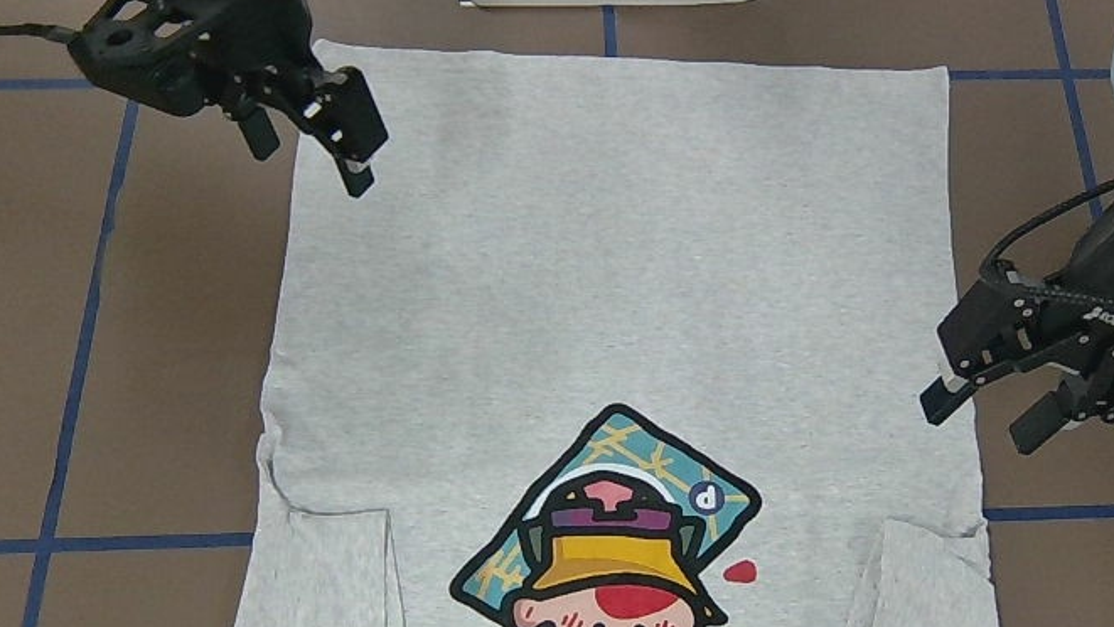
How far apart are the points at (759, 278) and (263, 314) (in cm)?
38.3
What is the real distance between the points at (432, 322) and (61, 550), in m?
0.30
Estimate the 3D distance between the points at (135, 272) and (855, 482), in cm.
57.4
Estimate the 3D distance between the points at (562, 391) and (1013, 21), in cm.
54.1
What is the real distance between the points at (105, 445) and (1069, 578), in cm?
70.3
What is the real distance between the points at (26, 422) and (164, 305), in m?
0.13
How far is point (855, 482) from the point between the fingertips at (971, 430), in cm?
17.8
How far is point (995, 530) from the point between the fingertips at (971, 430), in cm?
18.0
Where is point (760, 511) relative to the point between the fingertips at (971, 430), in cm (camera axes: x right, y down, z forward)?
-11.5, 6.6, 15.5
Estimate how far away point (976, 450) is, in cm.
86.7
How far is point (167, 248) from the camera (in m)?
0.92
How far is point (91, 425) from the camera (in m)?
0.85
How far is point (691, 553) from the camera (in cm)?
82.3
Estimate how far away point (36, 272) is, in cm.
89.7
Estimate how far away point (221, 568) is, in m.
0.81
